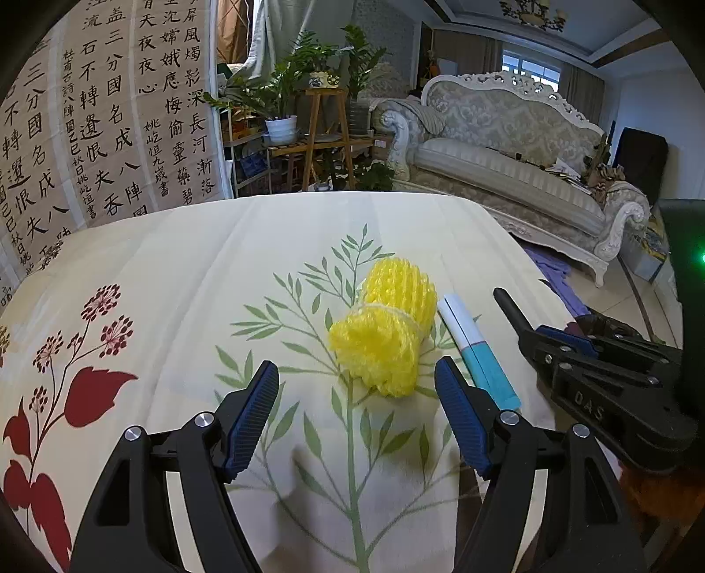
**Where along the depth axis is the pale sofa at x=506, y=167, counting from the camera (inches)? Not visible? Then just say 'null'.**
48.8

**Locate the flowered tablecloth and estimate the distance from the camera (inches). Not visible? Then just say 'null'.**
x=176, y=273, 8.3 inches

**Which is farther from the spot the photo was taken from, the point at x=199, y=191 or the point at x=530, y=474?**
point at x=199, y=191

